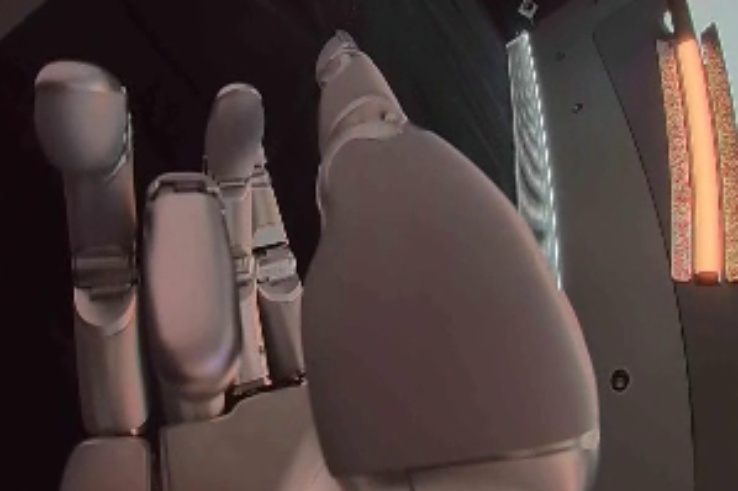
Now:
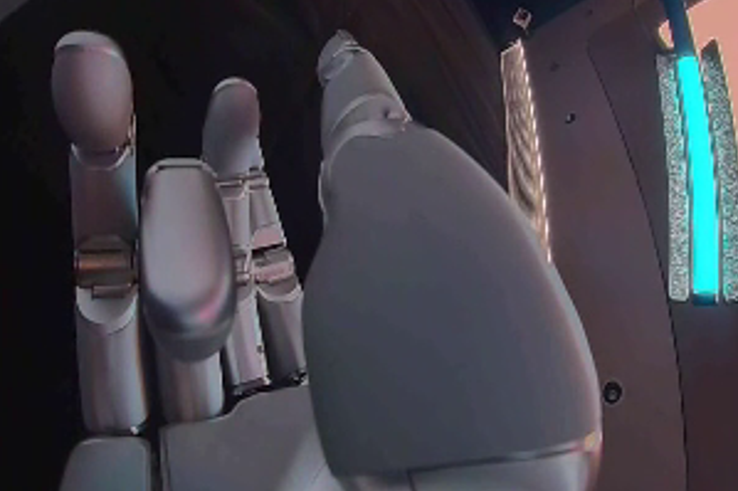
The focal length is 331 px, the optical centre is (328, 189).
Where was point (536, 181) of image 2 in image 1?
[543, 174]
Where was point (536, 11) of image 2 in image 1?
[542, 1]
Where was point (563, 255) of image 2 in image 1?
[571, 243]
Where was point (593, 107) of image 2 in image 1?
[599, 96]
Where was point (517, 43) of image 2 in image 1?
[522, 35]
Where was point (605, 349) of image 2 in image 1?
[613, 335]
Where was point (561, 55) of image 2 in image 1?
[566, 45]
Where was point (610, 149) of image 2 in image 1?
[616, 137]
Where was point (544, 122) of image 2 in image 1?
[551, 111]
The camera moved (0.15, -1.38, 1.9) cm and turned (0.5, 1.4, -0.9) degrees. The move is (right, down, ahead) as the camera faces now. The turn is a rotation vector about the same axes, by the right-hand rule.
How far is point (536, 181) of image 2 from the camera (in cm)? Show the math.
Match in image 1: (543, 174)
Lens distortion: too large to triangulate
Depth by eye ≈ 165.4 cm
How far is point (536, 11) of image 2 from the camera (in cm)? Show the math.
Match in image 1: (542, 1)
Lens distortion: too large to triangulate
Depth by eye ≈ 228.6 cm
